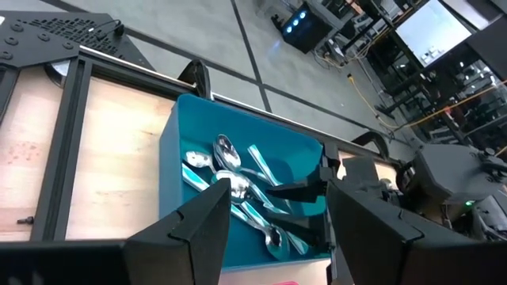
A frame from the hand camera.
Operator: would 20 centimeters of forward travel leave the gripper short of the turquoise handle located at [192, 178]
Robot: Nope.
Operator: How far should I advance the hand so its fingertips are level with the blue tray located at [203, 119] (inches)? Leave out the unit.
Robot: 8.6
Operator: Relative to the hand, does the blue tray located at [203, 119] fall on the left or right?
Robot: left
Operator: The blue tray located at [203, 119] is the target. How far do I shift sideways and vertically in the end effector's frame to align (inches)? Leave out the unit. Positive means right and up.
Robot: -3.1, -1.0
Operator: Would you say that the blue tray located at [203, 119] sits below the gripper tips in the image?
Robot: Nope.
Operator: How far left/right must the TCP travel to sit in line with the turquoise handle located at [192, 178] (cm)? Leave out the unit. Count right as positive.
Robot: -8.5
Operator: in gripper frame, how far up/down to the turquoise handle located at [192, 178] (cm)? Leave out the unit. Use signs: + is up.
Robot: -8.4
